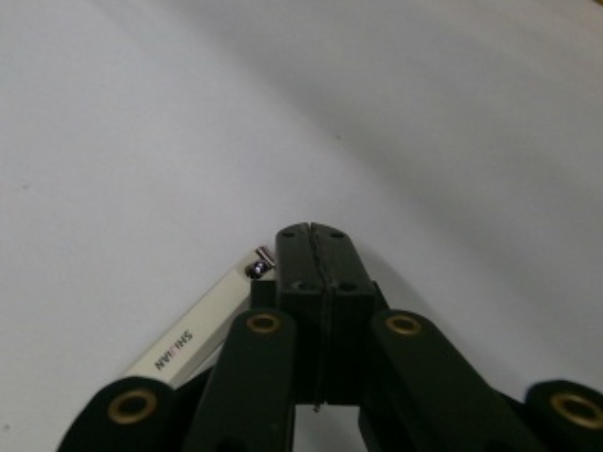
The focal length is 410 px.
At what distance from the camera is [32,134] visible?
136mm

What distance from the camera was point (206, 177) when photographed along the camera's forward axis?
5.05 inches

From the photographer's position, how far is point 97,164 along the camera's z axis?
0.430ft

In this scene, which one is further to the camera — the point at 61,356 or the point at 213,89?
the point at 213,89

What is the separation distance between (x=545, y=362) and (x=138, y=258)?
0.11 m

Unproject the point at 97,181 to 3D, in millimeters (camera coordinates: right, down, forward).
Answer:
(-67, -15, 129)

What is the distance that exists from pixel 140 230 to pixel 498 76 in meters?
0.12

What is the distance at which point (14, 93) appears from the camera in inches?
5.61

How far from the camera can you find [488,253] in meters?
0.12

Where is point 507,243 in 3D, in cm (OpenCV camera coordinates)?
(5.7, 0.5, 11.9)

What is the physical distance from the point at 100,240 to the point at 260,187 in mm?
52

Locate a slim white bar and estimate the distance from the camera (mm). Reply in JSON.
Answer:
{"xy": [193, 334], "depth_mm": 110}

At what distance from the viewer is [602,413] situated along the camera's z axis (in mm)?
56

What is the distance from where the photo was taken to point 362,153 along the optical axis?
13.0 centimetres

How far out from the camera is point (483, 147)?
12.9cm

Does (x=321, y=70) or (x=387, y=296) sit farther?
(x=321, y=70)
